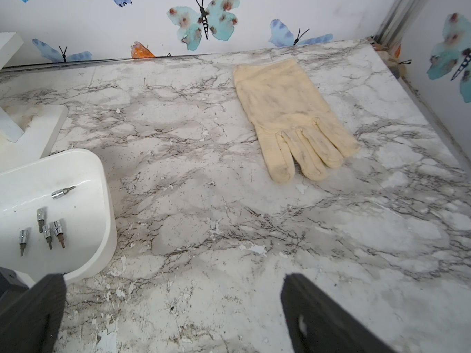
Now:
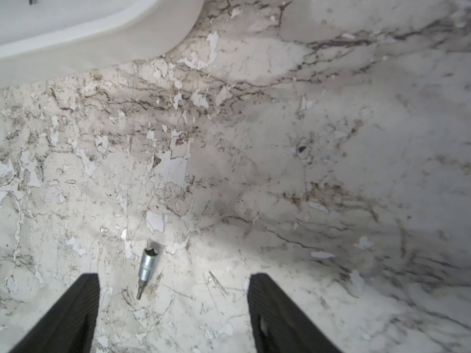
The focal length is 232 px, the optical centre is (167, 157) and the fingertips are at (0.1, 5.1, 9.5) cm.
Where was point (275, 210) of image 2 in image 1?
[167, 350]
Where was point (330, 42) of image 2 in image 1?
[173, 253]
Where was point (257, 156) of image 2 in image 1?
[153, 318]
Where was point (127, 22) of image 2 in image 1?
[90, 265]
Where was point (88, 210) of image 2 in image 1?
out of view
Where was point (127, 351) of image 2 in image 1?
out of view
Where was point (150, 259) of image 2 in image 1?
out of view
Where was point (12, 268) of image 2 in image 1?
out of view
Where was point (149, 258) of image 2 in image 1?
out of view
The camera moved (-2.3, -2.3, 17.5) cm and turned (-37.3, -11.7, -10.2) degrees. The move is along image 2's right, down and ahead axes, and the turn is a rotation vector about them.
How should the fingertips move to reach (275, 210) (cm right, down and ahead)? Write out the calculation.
In image 1: (167, 350)
Lens distortion: small
Without the rotation = (167, 350) rotated by (37.3, 11.7, 10.2) degrees = (196, 169)
Shift in x = 196 - 275 = -79 px
Pixels from centre = 196 - 167 = 29 px
Depth = (focal length * move right - pixels from centre * move ahead) / shift = (232 * (-2.3) - 29 * 17.5) / (-79) = (-533.6 - 507.5) / (-79) = -1041.1 / (-79) = 13.2 cm
Right of the camera ≈ 6.1 cm
Down from the camera ≈ 2.8 cm
Offset = (right, down, depth) - fingertips = (6.1, 2.8, 13.2) - (0.1, 5.1, 9.5) = (6.0, -2.3, 3.7) cm
Between the fingers? no
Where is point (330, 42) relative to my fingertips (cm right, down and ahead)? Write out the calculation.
In image 1: (173, 253)
Lens distortion: small
Without the rotation = (173, 253) rotated by (37.3, 11.7, 10.2) degrees = (218, 100)
Shift in x = 218 - 330 = -112 px
Pixels from centre = 218 - 167 = 51 px
Depth = (focal length * move right - pixels from centre * move ahead) / shift = (232 * (-2.3) - 51 * 17.5) / (-112) = (-533.6 - 892.5) / (-112) = -1426.1 / (-112) = 12.7 cm
Right of the camera ≈ 8.9 cm
Down from the camera ≈ -5.9 cm
Offset = (right, down, depth) - fingertips = (8.9, -5.9, 12.7) - (0.1, 5.1, 9.5) = (8.8, -11.0, 3.2) cm
Between the fingers? no
